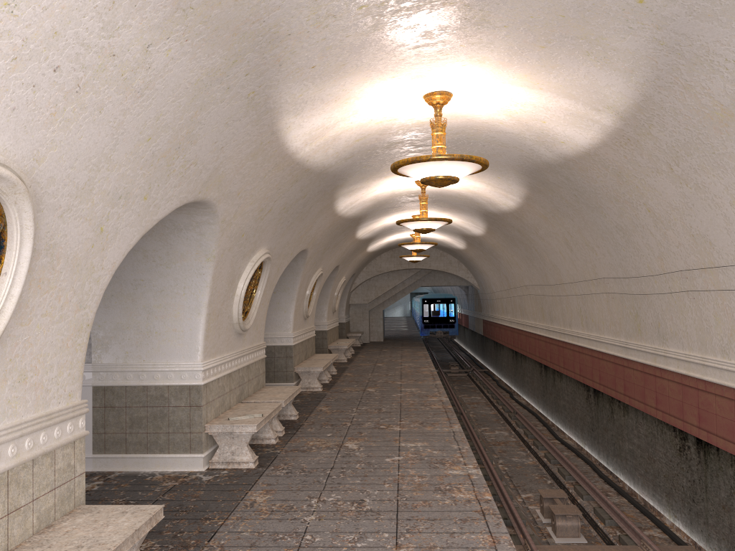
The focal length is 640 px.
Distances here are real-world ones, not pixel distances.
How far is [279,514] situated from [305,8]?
421cm

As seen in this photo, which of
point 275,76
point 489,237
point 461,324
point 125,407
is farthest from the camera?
point 461,324

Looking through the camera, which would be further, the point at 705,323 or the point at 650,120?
the point at 705,323

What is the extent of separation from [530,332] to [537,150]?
9.27 m

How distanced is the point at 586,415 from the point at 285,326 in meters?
6.17

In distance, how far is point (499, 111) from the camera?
697 centimetres

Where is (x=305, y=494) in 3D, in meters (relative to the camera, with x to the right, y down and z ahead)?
(-0.61, 2.16, 6.28)

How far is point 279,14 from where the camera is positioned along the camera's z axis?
13.2ft

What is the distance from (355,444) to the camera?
8402mm

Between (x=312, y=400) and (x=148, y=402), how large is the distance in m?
5.08

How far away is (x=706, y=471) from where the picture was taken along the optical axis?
7.17m

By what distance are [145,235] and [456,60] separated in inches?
143

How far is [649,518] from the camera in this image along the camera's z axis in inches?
324

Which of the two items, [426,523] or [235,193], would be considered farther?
[235,193]

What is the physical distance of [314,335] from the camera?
640 inches

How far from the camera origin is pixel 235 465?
731 cm

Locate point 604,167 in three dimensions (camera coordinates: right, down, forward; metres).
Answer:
(2.65, -1.21, 7.13)

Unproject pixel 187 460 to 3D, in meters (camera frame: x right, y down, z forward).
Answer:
(-2.05, 2.11, 7.25)

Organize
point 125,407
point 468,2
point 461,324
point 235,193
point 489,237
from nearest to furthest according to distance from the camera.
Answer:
1. point 468,2
2. point 235,193
3. point 125,407
4. point 489,237
5. point 461,324

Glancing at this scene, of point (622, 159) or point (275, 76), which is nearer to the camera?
point (275, 76)

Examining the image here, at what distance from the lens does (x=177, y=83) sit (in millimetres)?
3995

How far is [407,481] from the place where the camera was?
21.9 ft

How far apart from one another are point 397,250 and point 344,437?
17.3 metres
